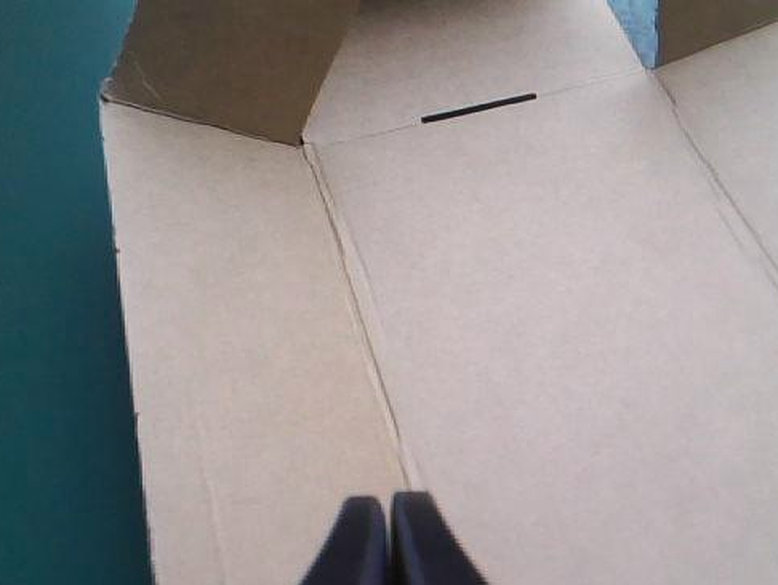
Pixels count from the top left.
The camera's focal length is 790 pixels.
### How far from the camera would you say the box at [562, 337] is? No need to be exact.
Approx. 33 centimeters.

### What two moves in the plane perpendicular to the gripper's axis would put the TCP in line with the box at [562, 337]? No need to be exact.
8 centimeters right / 4 centimeters down.

